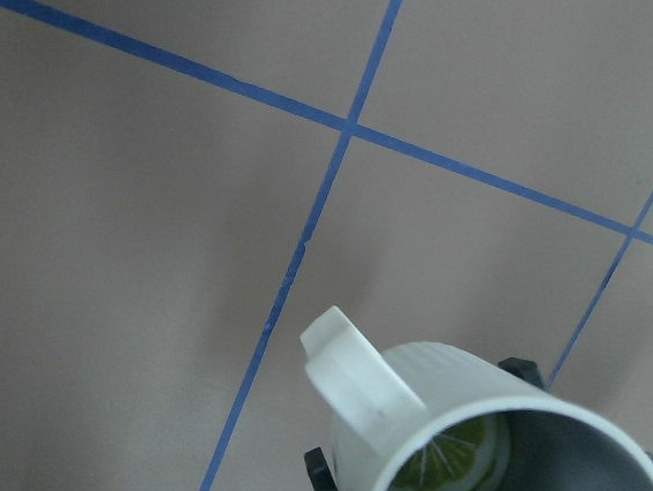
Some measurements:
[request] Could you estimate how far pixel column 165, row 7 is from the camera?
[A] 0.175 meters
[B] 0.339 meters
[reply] B
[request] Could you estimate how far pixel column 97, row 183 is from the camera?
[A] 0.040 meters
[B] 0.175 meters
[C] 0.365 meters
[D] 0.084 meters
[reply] C
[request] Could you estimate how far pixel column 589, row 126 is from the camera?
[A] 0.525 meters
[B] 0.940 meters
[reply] A
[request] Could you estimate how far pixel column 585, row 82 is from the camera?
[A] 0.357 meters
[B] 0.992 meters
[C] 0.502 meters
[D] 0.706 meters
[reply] C
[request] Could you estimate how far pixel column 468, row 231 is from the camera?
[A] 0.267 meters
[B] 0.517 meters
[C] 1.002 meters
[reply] B
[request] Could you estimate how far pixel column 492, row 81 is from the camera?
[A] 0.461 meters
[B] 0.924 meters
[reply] A
